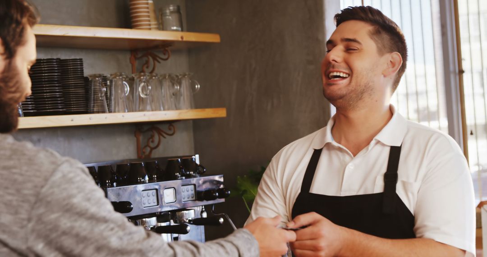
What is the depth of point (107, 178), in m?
2.453
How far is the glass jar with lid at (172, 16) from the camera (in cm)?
298.4
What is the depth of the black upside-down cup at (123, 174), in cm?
250.2
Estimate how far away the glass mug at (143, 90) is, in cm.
279.7
